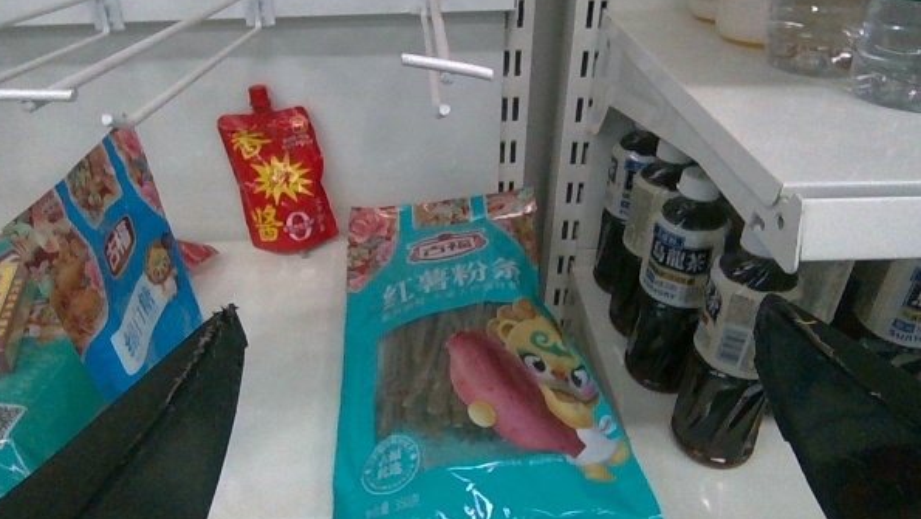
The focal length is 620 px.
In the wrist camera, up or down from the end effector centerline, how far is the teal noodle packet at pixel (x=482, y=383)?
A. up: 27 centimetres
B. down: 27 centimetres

B.

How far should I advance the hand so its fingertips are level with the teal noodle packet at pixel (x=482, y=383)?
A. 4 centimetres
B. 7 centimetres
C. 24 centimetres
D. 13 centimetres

C.

